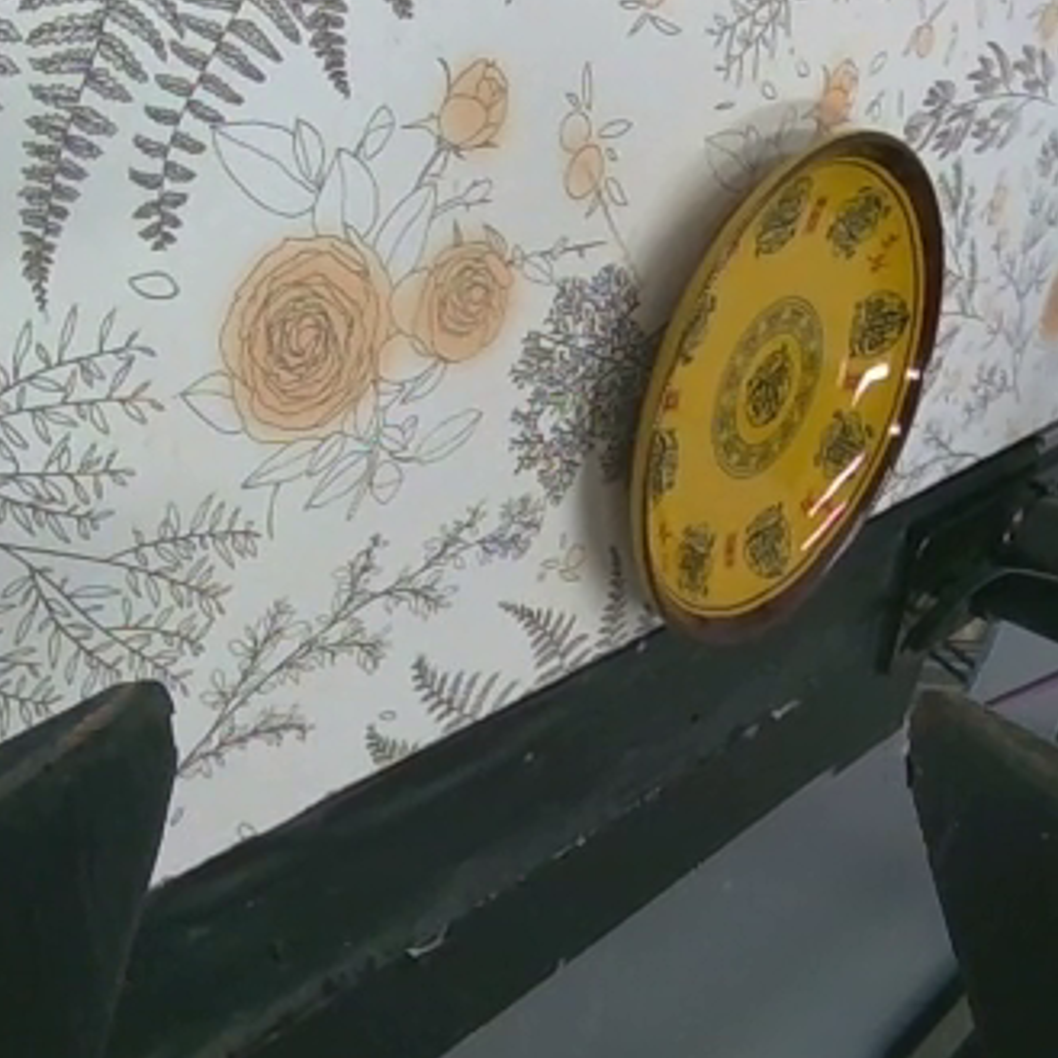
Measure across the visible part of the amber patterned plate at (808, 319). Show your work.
True span ≈ 14.6 cm
Opposite edges: (702, 633), (869, 133)
Span in the image = sqrt((869 - 702)^2 + (633 - 133)^2) = 527 px
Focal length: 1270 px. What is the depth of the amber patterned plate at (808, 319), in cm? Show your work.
Depth = focal length * true span / span in the image = 1270 * 14.6 / 527 = 35.2 cm
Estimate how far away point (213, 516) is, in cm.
24.0
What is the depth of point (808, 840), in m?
0.561
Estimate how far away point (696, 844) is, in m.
0.468
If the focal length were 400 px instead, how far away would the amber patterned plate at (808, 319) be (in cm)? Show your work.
Depth = focal length * true span / span in the image = 400 * 14.6 / 527 = 11.1 cm
